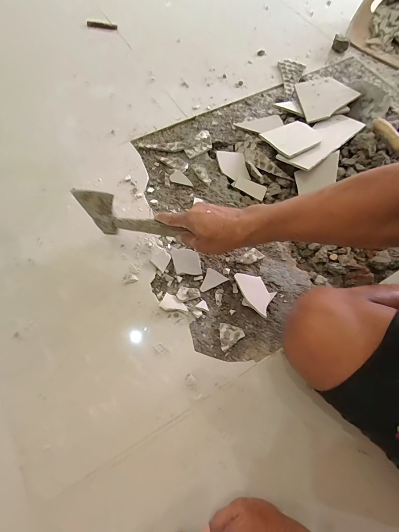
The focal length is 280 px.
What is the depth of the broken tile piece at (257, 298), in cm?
54.7
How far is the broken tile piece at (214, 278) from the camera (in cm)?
56.4
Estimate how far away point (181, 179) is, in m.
0.654
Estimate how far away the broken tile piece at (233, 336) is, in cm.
51.9
